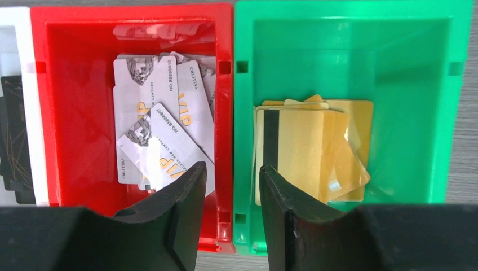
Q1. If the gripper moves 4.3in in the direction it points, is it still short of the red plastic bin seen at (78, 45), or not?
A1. No

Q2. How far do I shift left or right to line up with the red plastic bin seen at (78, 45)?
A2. 10.3cm to the left

